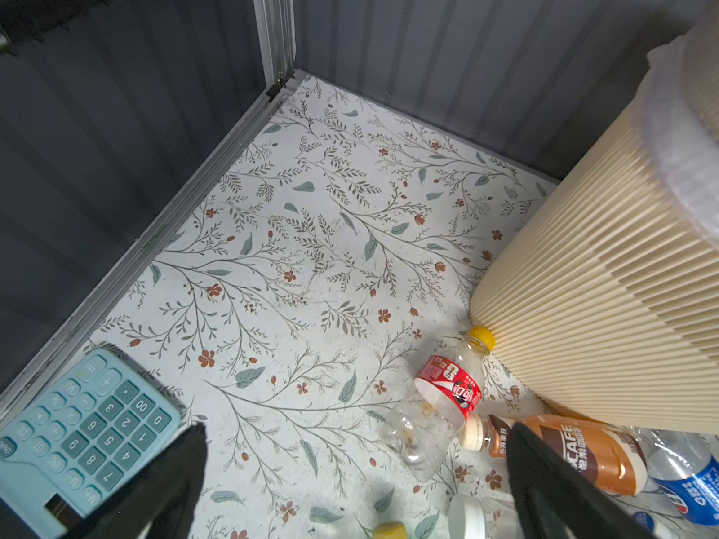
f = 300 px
Q: How far to the side of the end effector does the pale blue calculator at (63,444) lie, in centimetres? Use a full sentence.
A: With respect to the gripper tips, the lateral displacement of the pale blue calculator at (63,444) is 25.8 cm left.
Q: The pale blue calculator at (63,444) — how far ahead of the fingertips along the approach axis, in centimetres? Use a full sentence.
A: The pale blue calculator at (63,444) lies ahead of the gripper tips, along the gripper axis, by 11.7 cm.
